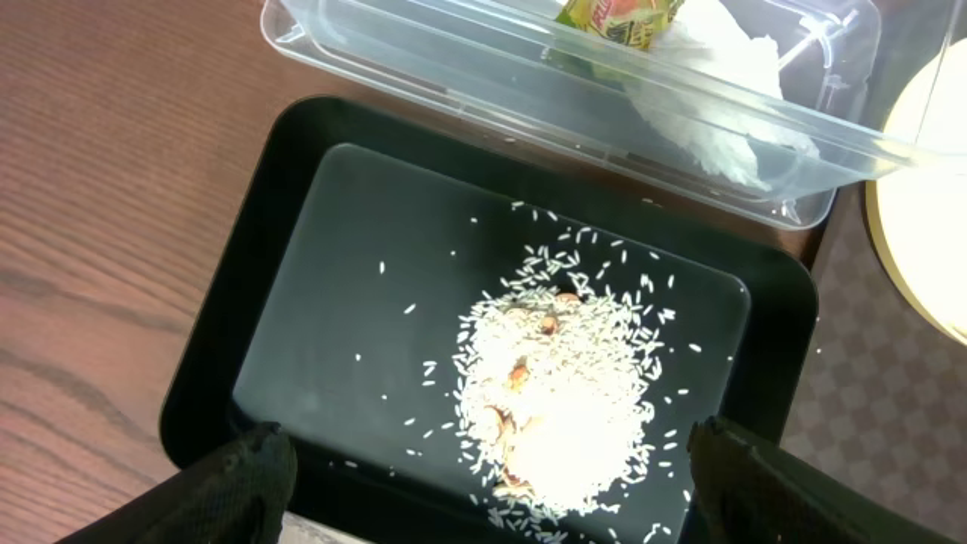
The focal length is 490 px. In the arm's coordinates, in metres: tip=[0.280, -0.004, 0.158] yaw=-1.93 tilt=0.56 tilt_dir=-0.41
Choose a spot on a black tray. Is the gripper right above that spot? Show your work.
Black tray: pixel (401, 182)
Spot straight below the gripper: (476, 370)
Offset right in the image ≈ -0.042 m
Offset up in the image ≈ 0.101 m
Image right, in the arm's axes = (cos(yaw), sin(yaw)) = (cos(-1.93), sin(-1.93)) = (-0.352, -0.936)
Image up, in the arm's axes = (-sin(yaw), cos(yaw)) = (0.936, -0.352)
Move = offset right * image right + offset up * image up = -0.042 * (-0.352, -0.936) + 0.101 * (0.936, -0.352) = (0.109, 0.004) m
New position = tip + move = (0.280, -0.004) + (0.109, 0.004) = (0.389, 0.000) m
Length of the move = sqrt(0.109^2 + 0.004^2) = 0.109 m
Lined up (within 0.02 m)? 0.109 >= 0.02, so no
